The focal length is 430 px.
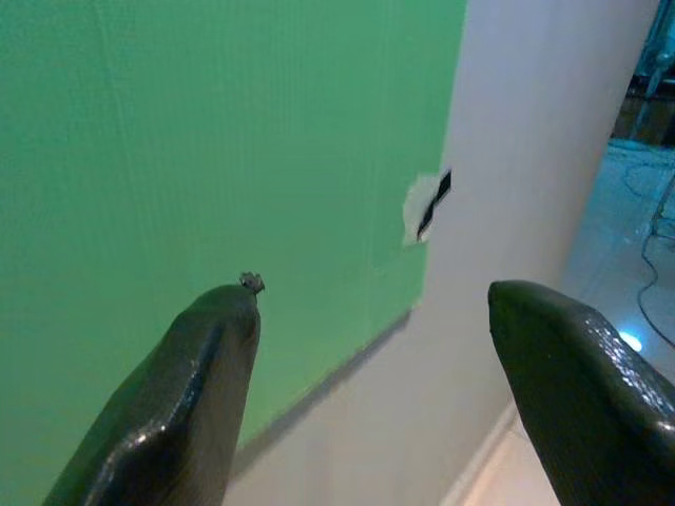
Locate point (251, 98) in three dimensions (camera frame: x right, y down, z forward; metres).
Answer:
(-0.029, -0.051, 0.139)

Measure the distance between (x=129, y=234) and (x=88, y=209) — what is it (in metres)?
0.013

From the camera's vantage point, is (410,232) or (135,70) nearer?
(135,70)

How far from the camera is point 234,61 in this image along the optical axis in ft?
0.427

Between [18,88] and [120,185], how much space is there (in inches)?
1.22

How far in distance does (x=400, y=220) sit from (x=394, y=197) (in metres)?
0.019

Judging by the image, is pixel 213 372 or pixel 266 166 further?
pixel 266 166

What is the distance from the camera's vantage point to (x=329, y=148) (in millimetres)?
174

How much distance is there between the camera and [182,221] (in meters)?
0.134

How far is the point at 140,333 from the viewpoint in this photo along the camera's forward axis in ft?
0.446

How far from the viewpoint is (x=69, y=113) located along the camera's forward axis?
102 mm

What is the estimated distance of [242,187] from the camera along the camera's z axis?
0.484ft

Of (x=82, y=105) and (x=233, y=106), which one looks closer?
(x=82, y=105)

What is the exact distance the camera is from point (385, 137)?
7.92 inches

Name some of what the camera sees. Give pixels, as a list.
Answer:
- small hook (250, 280)

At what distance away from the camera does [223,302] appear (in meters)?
0.083

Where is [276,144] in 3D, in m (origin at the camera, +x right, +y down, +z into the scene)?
(-0.023, -0.039, 0.153)

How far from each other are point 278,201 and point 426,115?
4.13 inches
